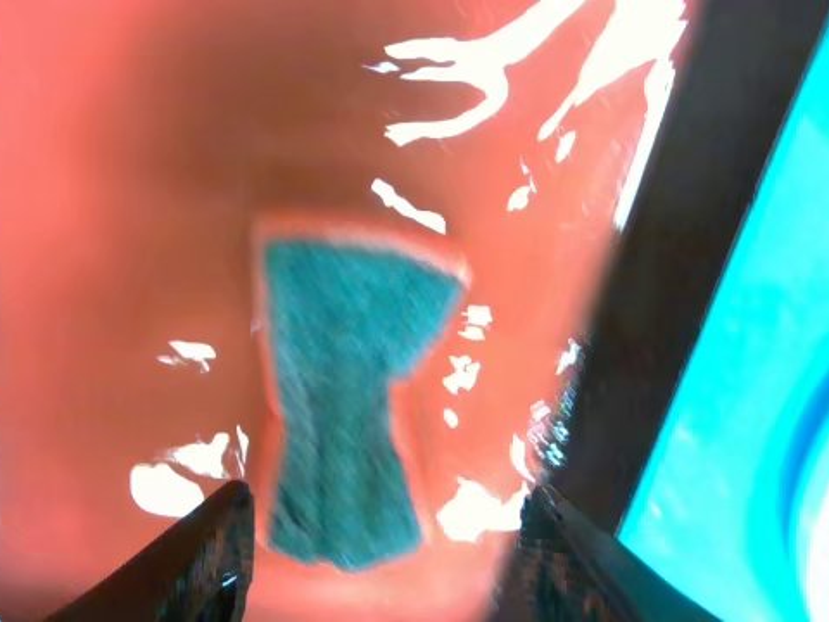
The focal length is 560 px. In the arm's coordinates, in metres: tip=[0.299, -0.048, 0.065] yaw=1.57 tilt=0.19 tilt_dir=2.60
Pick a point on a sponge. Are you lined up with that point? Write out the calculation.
Sponge: pixel (360, 299)
Going straight down, the gripper lands at: (369, 400)
Offset right in the image ≈ -0.002 m
Offset up in the image ≈ 0.025 m
Image right, in the arm's axes = (cos(yaw), sin(yaw)) = (cos(1.57), sin(1.57)) = (0.001, 1.000)
Image up, in the arm's axes = (-sin(yaw), cos(yaw)) = (-1.000, 0.001)
Move = offset right * image right + offset up * image up = -0.002 * (0.001, 1.000) + 0.025 * (-1.000, 0.001) = (-0.025, -0.002) m
Goal = tip + move = (0.299, -0.048) + (-0.025, -0.002) = (0.274, -0.050) m
Length of the move = sqrt((-0.025)^2 + (-0.002)^2) = 0.025 m
Lined up (within 0.02 m)? 0.025 >= 0.02, so no
